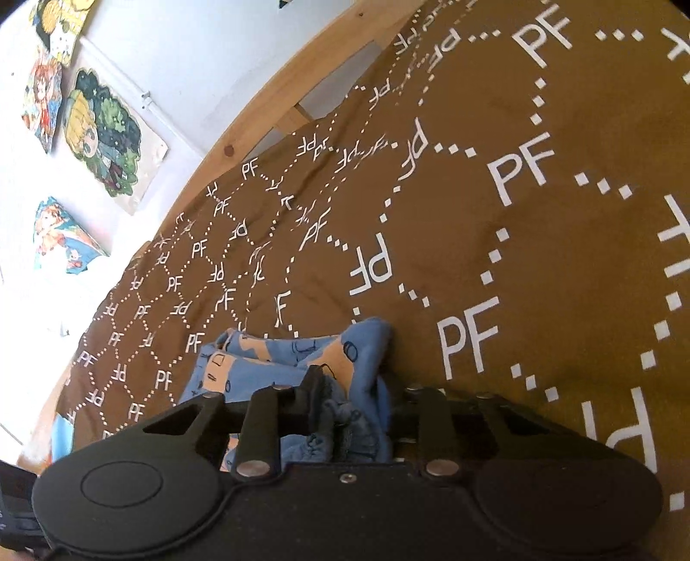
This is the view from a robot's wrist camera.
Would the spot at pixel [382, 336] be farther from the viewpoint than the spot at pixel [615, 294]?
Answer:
yes
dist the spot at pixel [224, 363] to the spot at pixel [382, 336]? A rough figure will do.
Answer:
around 148 mm
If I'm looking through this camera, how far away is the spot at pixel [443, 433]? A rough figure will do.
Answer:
around 69 mm
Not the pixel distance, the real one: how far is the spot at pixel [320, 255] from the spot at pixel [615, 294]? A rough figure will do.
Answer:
around 177 mm
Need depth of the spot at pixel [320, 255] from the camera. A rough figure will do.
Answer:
around 216 mm
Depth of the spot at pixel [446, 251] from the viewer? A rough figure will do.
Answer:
around 139 mm
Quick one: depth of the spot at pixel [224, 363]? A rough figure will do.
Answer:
around 236 mm
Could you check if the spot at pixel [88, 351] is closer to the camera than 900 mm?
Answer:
yes
